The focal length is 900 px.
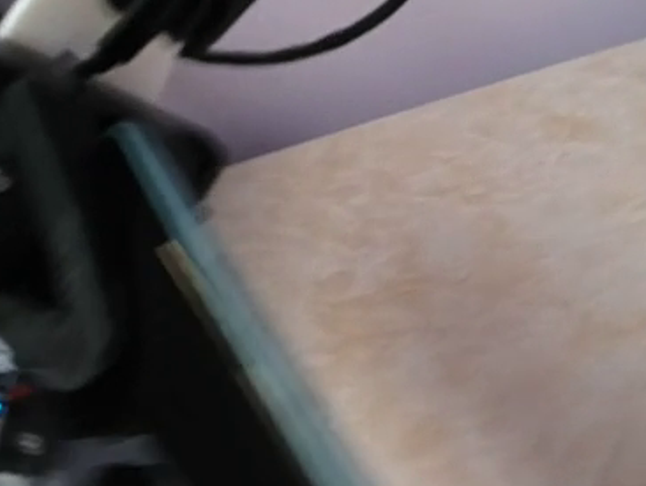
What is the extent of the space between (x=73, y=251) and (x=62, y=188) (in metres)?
0.02

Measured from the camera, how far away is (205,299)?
17.2cm

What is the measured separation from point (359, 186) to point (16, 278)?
0.40 m

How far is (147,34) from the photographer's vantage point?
238 mm

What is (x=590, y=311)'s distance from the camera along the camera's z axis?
439 mm

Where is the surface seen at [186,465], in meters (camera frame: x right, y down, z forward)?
(-0.025, 0.040, 0.161)

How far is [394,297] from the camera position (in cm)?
50.0

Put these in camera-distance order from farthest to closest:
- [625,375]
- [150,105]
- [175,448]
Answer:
[625,375]
[150,105]
[175,448]

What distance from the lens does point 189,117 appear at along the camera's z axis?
28.20 inches

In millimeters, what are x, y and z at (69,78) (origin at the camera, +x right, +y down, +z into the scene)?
(-71, -46, 246)

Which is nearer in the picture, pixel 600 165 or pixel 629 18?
pixel 600 165

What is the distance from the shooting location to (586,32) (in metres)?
0.69

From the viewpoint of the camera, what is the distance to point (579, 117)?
0.58 meters

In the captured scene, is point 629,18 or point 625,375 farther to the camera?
point 629,18

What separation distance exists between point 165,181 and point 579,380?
270 millimetres

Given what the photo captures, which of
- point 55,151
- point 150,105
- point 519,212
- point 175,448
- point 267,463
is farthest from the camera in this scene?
point 519,212

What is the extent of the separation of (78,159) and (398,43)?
1.666ft

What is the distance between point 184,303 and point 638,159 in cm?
41.4

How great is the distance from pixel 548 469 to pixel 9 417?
31.1 centimetres

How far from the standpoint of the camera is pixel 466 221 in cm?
53.4

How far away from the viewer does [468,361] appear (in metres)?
0.44

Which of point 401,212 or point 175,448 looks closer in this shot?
point 175,448

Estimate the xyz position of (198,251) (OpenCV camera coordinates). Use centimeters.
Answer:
(-2.5, 0.2, 17.9)
